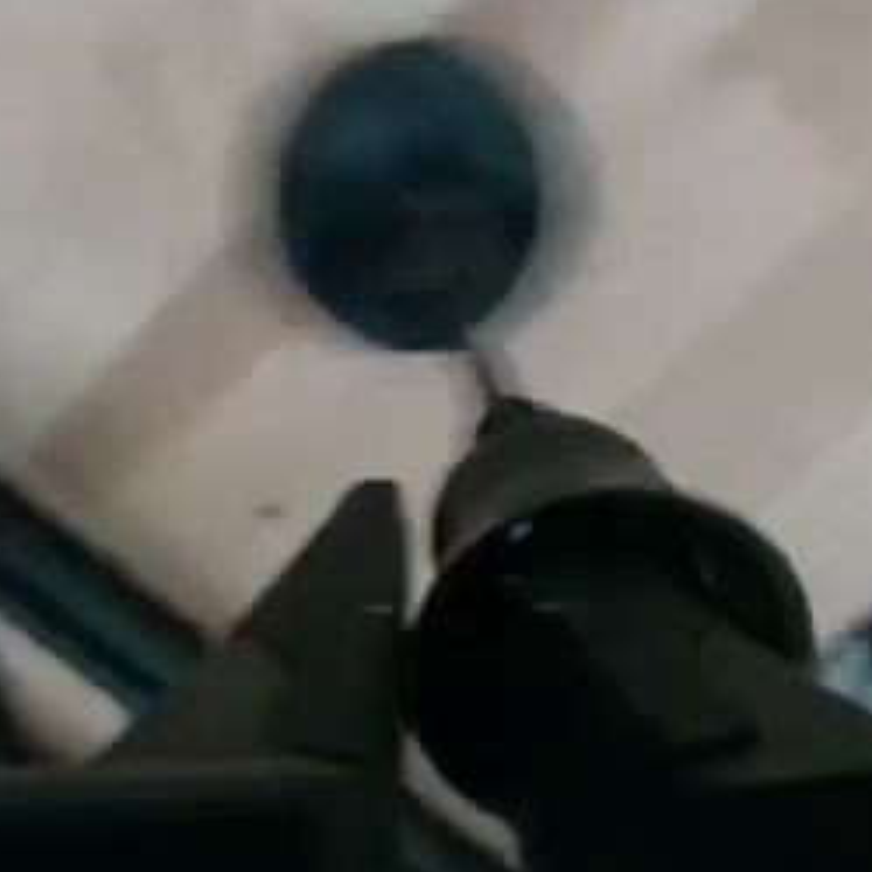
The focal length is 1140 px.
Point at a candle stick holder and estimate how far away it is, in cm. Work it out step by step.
Position in the image: (411, 204)
Edge pixels: (411, 40), (411, 348)
Apparent size = 348 - 40 = 308 px
Real size: about 6.8 cm
Depth = focal length * real size / apparent size = 1140 * 6.8 / 308 = 25.2 cm
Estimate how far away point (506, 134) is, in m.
0.244
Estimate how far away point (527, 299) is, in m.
0.261
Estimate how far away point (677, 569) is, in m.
0.092
